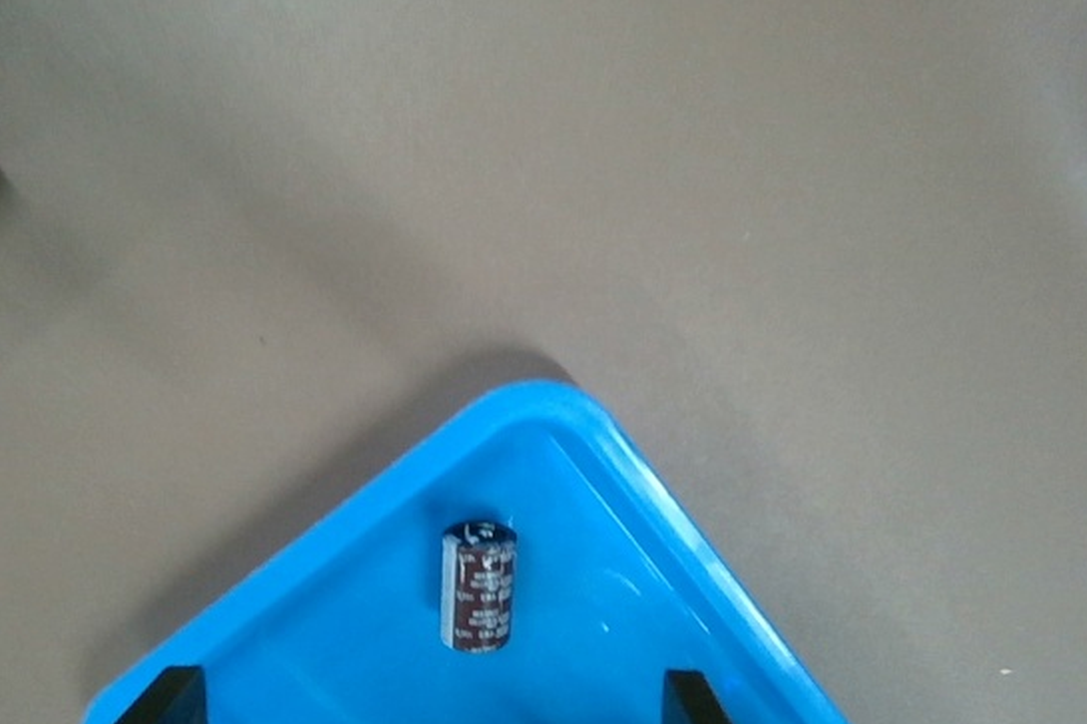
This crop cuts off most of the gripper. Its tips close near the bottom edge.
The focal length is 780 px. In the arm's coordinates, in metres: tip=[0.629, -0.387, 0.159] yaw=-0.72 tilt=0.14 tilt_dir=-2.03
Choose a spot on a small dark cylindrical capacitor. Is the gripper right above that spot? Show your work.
Small dark cylindrical capacitor: pixel (481, 587)
Going straight down, the gripper lands at: (444, 486)
Gap right in the image ≈ 0.014 m
Gap up in the image ≈ -0.033 m
Image right, in the arm's axes = (cos(yaw), sin(yaw)) = (cos(-0.72), sin(-0.72)) = (0.752, -0.659)
Image up, in the arm's axes = (-sin(yaw), cos(yaw)) = (0.659, 0.752)
Move = gap right × image right + gap up × image up = 0.014 × (0.752, -0.659) + (-0.033) × (0.659, 0.752) = (-0.011, -0.034) m
New position = tip + move = (0.629, -0.387) + (-0.011, -0.034) = (0.618, -0.421) m
Length of the move = √((-0.011)² + (-0.034)²) = 0.036 m
Lined up (within 0.02 m)? 0.036 ≥ 0.02, so no
